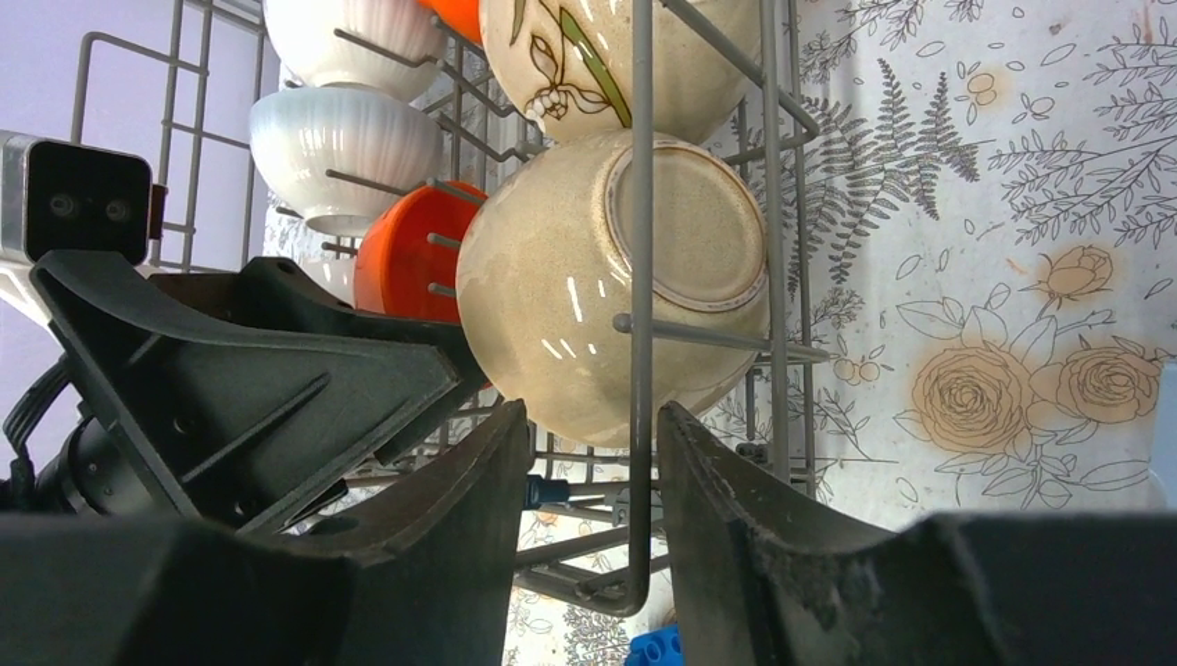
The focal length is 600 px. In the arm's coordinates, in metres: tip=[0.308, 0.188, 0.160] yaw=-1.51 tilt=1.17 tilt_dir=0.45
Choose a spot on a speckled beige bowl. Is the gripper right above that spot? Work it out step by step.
Speckled beige bowl: pixel (546, 255)
Going straight down, the gripper lands at: (830, 418)
Offset right in the picture ≈ -0.027 m
Offset up in the picture ≈ 0.048 m
Picture right, in the arm's axes = (cos(yaw), sin(yaw)) = (cos(-1.51), sin(-1.51)) = (0.061, -0.998)
Picture up, in the arm's axes = (-sin(yaw), cos(yaw)) = (0.998, 0.061)
Move = offset right × picture right + offset up × picture up = -0.027 × (0.061, -0.998) + 0.048 × (0.998, 0.061) = (0.046, 0.030) m
Target = tip + move = (0.308, 0.188) + (0.046, 0.030) = (0.354, 0.218) m
Distance to move = √(0.046² + 0.030²) = 0.055 m
Lined up (within 0.02 m)? 0.055 ≥ 0.02, so no
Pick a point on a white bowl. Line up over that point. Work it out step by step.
White bowl: pixel (344, 131)
Going straight down, the gripper lands at: (830, 418)
Offset right in the picture ≈ -0.222 m
Offset up in the picture ≈ 0.167 m
Picture right, in the arm's axes = (cos(yaw), sin(yaw)) = (cos(-1.51), sin(-1.51)) = (0.061, -0.998)
Picture up, in the arm's axes = (-sin(yaw), cos(yaw)) = (0.998, 0.061)
Move = offset right × picture right + offset up × picture up = -0.222 × (0.061, -0.998) + 0.167 × (0.998, 0.061) = (0.153, 0.232) m
Target = tip + move = (0.308, 0.188) + (0.153, 0.232) = (0.461, 0.420) m
Distance to move = √(0.153² + 0.232²) = 0.278 m
Lined up to begin with (within 0.02 m)? 0.278 ≥ 0.02, so no
